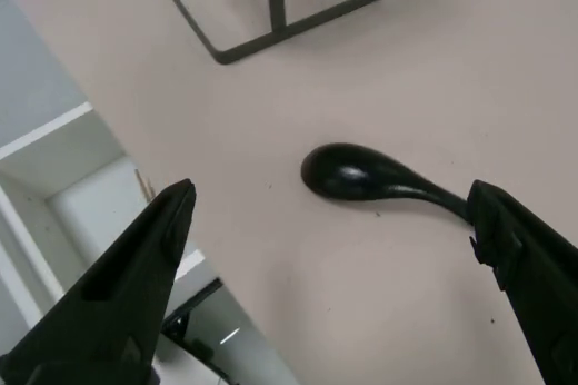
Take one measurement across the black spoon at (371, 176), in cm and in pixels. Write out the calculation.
Actual span ≈ 8.8 cm
Endpoints: (301, 165), (440, 187)
Span in the image = √((440 - 301)² + (187 - 165)²) = 141 px
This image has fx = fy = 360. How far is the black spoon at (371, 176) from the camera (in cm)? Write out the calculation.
Distance from the camera = focal length × actual span / span in the image = 360 × 8.8 / 141 = 22.5 cm
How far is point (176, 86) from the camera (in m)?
0.26
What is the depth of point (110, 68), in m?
0.26
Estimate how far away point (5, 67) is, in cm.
120.8
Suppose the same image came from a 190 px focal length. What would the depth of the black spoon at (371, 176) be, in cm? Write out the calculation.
Distance from the camera = focal length × actual span / span in the image = 190 × 8.8 / 141 = 11.9 cm
